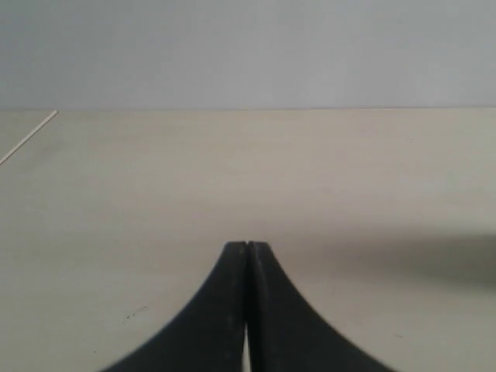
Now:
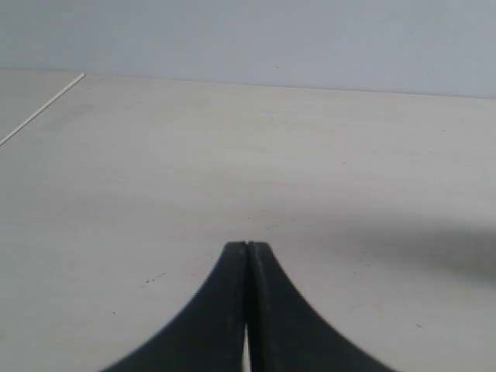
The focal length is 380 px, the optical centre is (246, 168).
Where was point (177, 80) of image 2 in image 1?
[151, 110]
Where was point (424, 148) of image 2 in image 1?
[393, 160]
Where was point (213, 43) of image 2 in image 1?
[183, 73]
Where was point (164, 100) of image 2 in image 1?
[139, 131]
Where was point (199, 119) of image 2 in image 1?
[174, 148]
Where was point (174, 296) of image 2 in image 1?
[155, 329]
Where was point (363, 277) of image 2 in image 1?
[341, 292]
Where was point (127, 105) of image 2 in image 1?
[101, 139]
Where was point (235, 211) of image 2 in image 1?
[214, 237]
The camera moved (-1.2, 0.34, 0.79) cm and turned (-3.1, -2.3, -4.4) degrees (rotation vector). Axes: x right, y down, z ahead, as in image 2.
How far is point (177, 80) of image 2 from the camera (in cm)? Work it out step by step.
Match in image 1: (151, 110)
Lens distortion: small
With the camera's turn undone = (151, 110) rotated by (3.1, 2.3, 4.4) degrees = (172, 83)
Shift in x = 172 - 177 = -5 px, too small to triangulate
Estimated depth ≈ 68.3 cm
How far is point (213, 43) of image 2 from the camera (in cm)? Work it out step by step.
Match in image 1: (183, 73)
Lens distortion: small
With the camera's turn undone = (183, 73) rotated by (3.1, 2.3, 4.4) degrees = (206, 47)
Shift in x = 206 - 213 = -7 px, too small to triangulate
Estimated depth ≈ 63.6 cm
